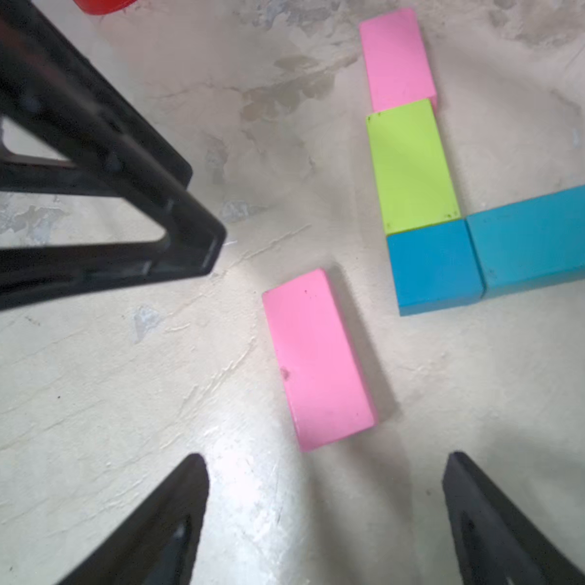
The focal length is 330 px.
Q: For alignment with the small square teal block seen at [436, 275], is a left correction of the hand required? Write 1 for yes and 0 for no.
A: 0
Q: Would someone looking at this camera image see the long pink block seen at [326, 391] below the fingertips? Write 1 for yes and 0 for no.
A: 0
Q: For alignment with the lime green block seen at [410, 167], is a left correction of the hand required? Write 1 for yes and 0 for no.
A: 0
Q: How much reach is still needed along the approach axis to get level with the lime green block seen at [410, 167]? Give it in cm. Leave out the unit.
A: 8.4
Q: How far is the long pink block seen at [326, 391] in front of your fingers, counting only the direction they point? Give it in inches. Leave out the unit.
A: 1.1
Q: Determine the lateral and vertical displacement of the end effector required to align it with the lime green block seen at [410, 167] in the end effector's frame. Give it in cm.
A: 3.5 right, 6.9 up
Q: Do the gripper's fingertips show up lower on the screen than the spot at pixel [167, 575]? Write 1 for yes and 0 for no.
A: 0
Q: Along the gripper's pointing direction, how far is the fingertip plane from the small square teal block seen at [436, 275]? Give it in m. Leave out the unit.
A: 0.049
